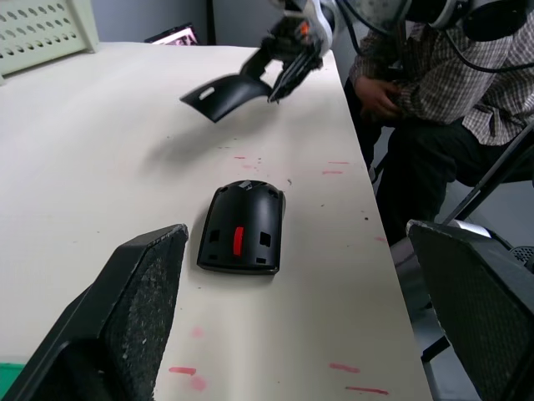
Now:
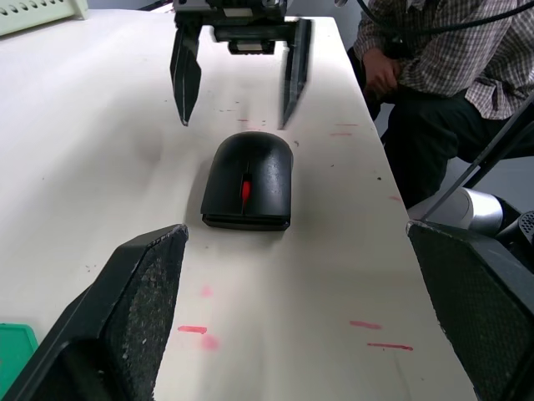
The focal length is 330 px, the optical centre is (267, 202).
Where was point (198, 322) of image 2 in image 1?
[187, 364]
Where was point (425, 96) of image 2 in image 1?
[423, 123]
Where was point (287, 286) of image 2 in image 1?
[272, 328]
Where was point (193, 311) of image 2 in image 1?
[184, 352]
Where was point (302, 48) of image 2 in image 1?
moved
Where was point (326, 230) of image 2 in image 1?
[312, 273]
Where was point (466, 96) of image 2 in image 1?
[464, 123]
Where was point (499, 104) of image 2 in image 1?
[496, 131]
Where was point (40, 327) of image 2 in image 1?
hidden
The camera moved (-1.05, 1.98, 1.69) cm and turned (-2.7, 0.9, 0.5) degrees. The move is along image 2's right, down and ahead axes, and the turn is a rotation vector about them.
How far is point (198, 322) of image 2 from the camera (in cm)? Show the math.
Same point in image 1: (187, 364)
Lens distortion: small
Without the rotation = (187, 364) rotated by (2.7, -0.9, -0.5) degrees = (185, 346)
Disparity in y = 346 - 322 = 24 px
Pixels from centre = 346 - 202 = 144 px
Depth = (focal length × move down - pixels from centre × move ahead) / disparity = (330 × 1.98 - 144 × 1.69) / 24 = (653.4 - 243.36) / 24 = 410.04 / 24 = 17.1 cm
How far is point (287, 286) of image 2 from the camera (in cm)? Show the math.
Same point in image 1: (272, 328)
Lens distortion: small
Without the rotation = (272, 328) rotated by (2.7, -0.9, -0.5) degrees = (268, 310)
Disparity in y = 310 - 286 = 24 px
Pixels from centre = 310 - 202 = 108 px
Depth = (focal length × move down - pixels from centre × move ahead) / disparity = (330 × 1.98 - 108 × 1.69) / 24 = (653.4 - 182.52) / 24 = 470.88 / 24 = 19.6 cm
